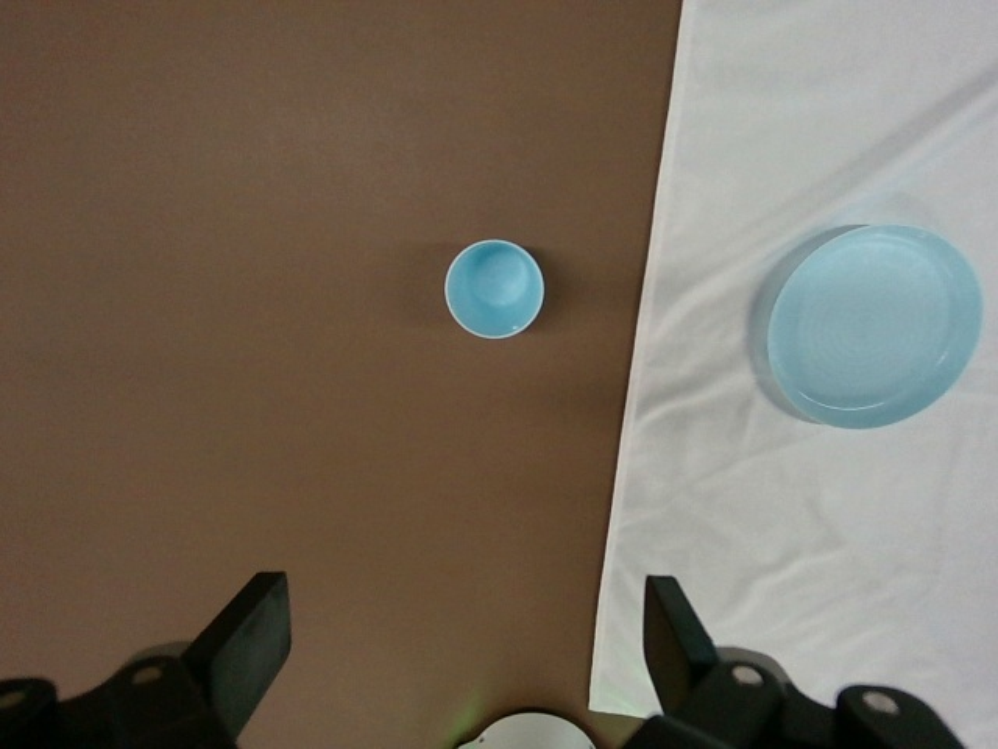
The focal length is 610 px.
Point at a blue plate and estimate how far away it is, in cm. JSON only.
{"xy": [875, 323], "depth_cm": 53.9}
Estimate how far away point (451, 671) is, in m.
0.670
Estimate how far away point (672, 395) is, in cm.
56.9
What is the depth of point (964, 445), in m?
0.572
